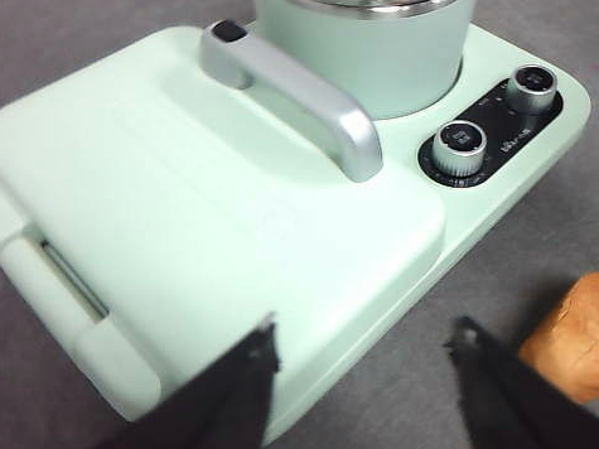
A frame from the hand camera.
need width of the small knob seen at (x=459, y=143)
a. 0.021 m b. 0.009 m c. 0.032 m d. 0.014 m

c

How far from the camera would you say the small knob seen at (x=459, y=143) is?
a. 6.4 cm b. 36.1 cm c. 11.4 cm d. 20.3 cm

b

